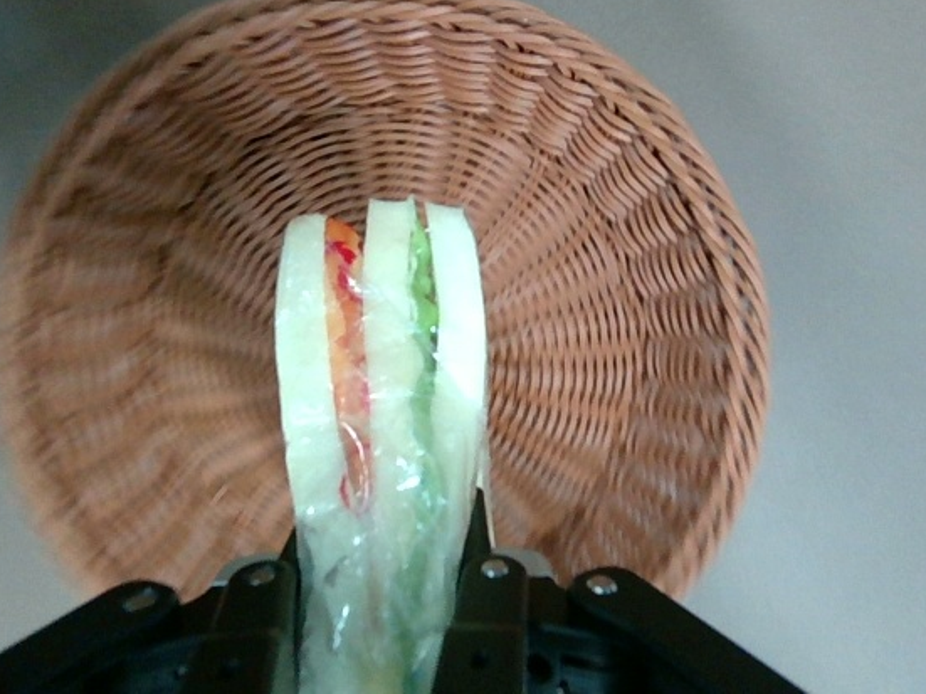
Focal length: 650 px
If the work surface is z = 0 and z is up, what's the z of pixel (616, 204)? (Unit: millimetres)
21

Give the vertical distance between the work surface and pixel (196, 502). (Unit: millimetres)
17

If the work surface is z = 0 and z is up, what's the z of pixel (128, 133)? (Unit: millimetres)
46

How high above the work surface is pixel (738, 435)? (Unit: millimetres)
58

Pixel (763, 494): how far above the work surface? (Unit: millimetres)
0

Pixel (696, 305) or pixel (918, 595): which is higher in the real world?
pixel (696, 305)

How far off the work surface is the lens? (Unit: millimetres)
291

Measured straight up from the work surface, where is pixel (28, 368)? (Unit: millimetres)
44

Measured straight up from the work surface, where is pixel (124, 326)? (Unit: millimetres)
19

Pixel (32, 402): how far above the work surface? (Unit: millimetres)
44

